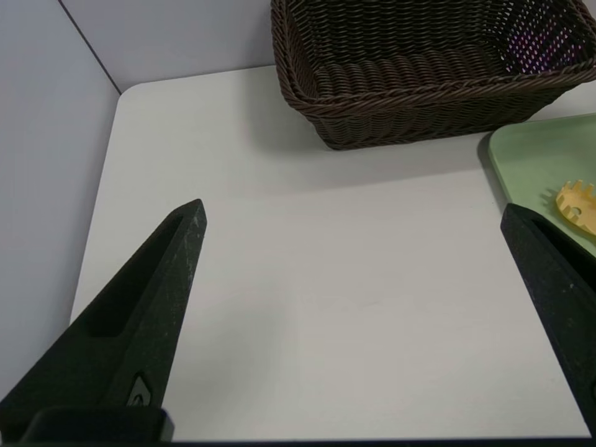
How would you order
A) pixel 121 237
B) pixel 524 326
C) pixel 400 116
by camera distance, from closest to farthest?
pixel 524 326, pixel 400 116, pixel 121 237

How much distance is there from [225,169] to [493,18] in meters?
0.37

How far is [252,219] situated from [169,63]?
258 mm

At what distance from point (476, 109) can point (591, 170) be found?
13.6 centimetres

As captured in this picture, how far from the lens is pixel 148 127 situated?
50.5cm

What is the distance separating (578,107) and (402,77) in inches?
7.98

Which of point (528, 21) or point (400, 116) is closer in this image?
point (400, 116)

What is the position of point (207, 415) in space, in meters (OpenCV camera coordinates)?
(-0.072, 0.154, 0.323)

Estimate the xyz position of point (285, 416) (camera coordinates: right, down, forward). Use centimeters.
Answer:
(-0.9, 15.2, 31.4)

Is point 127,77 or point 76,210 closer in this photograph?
point 76,210

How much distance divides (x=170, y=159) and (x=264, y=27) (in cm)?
19.8

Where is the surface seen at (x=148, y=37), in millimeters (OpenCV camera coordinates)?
(-179, -224, 493)

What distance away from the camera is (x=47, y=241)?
1.270 feet

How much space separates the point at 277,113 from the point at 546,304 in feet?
1.40

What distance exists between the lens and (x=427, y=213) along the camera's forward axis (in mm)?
388

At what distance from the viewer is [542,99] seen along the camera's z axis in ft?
1.20

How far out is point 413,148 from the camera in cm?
43.2

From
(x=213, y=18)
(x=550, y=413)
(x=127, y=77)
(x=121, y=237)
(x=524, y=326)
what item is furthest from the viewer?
(x=127, y=77)

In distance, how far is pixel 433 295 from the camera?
0.34 meters

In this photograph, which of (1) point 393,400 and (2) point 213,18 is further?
(2) point 213,18

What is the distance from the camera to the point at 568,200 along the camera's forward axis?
363 mm

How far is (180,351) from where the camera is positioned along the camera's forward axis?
1.161 ft

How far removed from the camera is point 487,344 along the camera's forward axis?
31.7 centimetres
